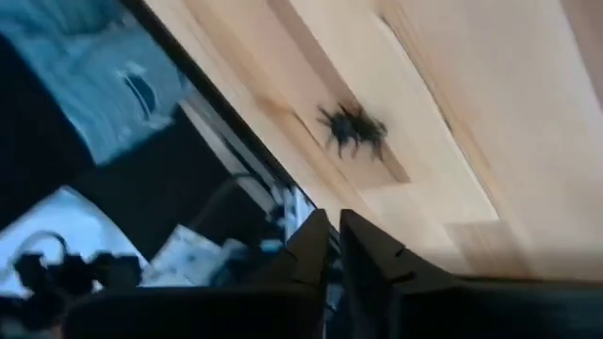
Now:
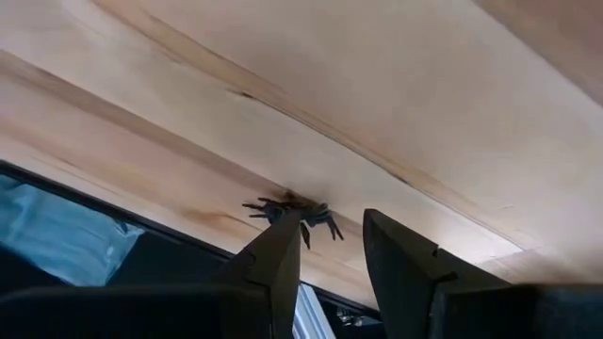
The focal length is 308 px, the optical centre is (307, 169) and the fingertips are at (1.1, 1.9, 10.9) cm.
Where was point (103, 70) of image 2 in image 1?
out of view
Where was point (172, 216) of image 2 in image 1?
[248, 101]
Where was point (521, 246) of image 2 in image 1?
[500, 214]
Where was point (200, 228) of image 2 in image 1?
[262, 119]
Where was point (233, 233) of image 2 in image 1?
[287, 133]
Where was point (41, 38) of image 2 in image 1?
out of view
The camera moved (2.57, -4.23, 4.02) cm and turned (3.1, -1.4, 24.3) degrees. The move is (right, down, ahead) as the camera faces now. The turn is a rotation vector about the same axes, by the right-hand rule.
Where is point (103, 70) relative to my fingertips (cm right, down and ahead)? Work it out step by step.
Match in image 1: out of view, so can't triangulate
Depth by eye ≈ 9.4 cm
Right of the camera = (x − centre x) × depth ÷ focal length = (103 − 307) × 9.4 ÷ 308 = -6.2 cm
Down from the camera = (y − centre y) × depth ÷ focal length = (70 − 169) × 9.4 ÷ 308 = -3.0 cm
Offset = (right, down, depth) − fingertips = (-6.2, -3.0, 9.4) − (1.1, 1.9, 10.9) = (-7.3, -4.9, -1.5) cm
Is that point where the fingertips would close? no
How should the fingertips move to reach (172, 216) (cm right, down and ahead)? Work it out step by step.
Match in image 1: (248, 101)
Lens distortion: small
Corrected for the turn = (248, 101) rotated by (-3.1, 1.4, -24.3) degrees = (237, 146)
Disparity in y = 146 − 216 = -70 px
Pixels from centre = 146 − 169 = -23 px
Depth = (focal length × move down − pixels from centre × move ahead) ÷ disparity = (308 × (-4.23) − (-23) × 4.02) ÷ (-70) = (-1302.84 − (-92.46)) ÷ (-70) = -1210.38 ÷ (-70) = 17.3 cm
Right of the camera = (x − centre x) × depth ÷ focal length = (172 − 307) × 17.3 ÷ 308 = -7.6 cm
Down from the camera = (y − centre y) × depth ÷ focal length = (216 − 169) × 17.3 ÷ 308 = 2.6 cm
Offset = (right, down, depth) − fingertips = (-7.6, 2.6, 17.3) − (1.1, 1.9, 10.9) = (-8.7, 0.7, 6.4) cm
Is that point where the fingertips would close? no
